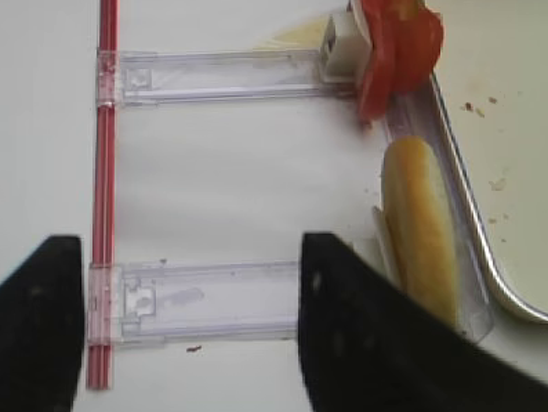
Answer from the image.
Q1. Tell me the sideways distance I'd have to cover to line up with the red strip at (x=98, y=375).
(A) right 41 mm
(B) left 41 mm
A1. B

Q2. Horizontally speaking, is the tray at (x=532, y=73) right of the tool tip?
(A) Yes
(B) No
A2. A

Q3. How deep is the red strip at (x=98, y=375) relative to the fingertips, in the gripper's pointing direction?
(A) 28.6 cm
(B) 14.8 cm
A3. B

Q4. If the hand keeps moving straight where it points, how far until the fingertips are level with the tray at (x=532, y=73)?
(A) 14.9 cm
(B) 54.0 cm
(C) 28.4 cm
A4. C

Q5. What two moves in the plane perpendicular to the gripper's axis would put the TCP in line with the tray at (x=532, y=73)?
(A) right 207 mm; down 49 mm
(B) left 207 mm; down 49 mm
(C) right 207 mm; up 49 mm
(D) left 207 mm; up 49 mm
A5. A

